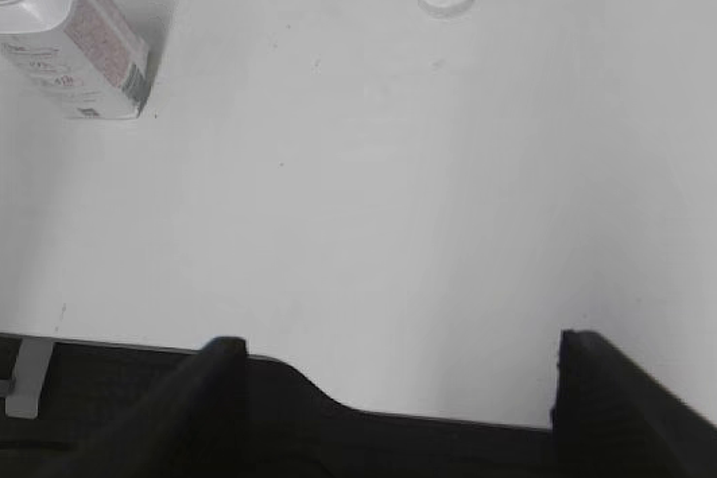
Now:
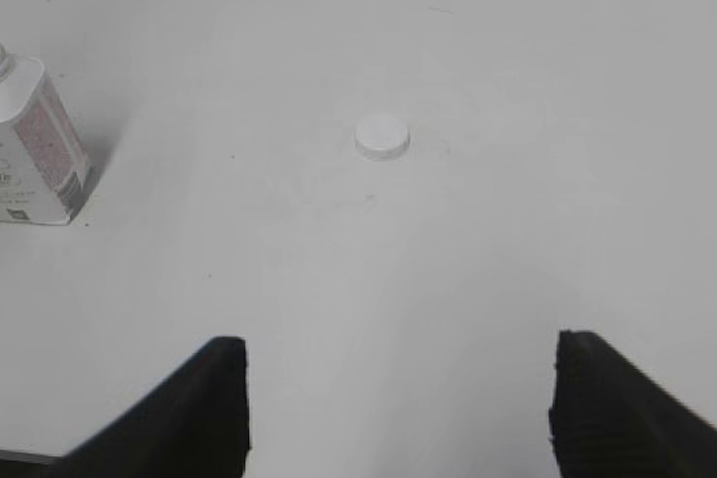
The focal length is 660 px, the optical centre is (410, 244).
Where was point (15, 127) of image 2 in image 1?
[66, 31]
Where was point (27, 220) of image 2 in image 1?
[98, 116]
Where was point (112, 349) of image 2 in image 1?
[199, 244]
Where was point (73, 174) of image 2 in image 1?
[133, 65]
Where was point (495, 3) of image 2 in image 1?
out of view
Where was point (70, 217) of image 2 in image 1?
[138, 109]
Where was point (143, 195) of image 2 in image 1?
[204, 80]
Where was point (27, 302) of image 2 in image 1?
[115, 200]
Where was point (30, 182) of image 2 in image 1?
[93, 82]
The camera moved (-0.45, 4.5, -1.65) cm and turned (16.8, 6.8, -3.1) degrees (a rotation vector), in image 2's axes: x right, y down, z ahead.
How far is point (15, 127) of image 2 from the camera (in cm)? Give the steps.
In image 1: (66, 31)
Lens distortion: small
Corrected for the turn = (66, 31) rotated by (-16.8, -6.8, 3.1) degrees = (-11, 204)
Disparity in y = 204 − 127 = 77 px
Pixels from centre = 204 − 244 = -40 px
Depth = (focal length × move down − pixels from centre × move ahead) / disparity = (660 × 4.5 − (-40) × (-1.65)) / 77 = (2970 − 66) / 77 = 2904 / 77 = 37.7 cm
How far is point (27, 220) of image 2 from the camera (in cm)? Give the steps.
In image 1: (98, 116)
Lens distortion: small
Corrected for the turn = (98, 116) rotated by (-16.8, -6.8, 3.1) degrees = (5, 290)
Disparity in y = 290 − 220 = 70 px
Pixels from centre = 290 − 244 = 46 px
Depth = (focal length × move down − pixels from centre × move ahead) / disparity = (660 × 4.5 − 46 × (-1.65)) / 70 = (2970 − (-75.9)) / 70 = 3045.9 / 70 = 43.5 cm
